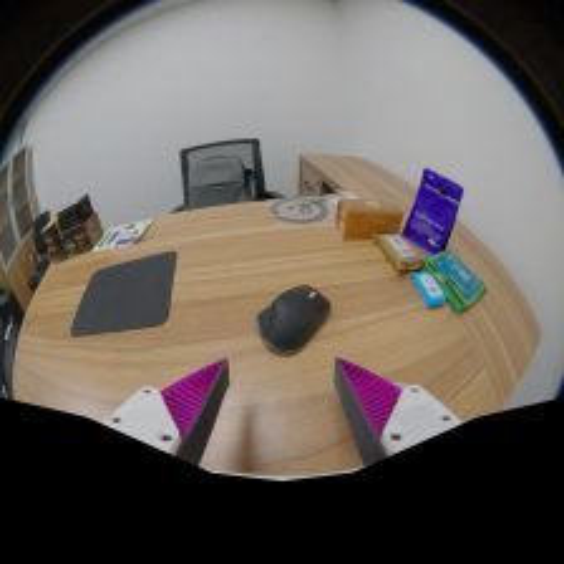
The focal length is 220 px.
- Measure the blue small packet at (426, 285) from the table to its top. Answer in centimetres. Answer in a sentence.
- It stands 2.4 cm high.
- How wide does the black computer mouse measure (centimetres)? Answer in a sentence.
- It's about 7.2 cm across.
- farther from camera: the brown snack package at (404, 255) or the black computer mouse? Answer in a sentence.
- I'd go with the brown snack package.
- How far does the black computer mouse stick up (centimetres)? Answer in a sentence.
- I'd say 4.7 cm.
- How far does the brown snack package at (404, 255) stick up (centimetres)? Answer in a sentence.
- I'd say 3.5 cm.
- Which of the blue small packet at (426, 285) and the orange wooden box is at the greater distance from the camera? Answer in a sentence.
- The orange wooden box is further away.
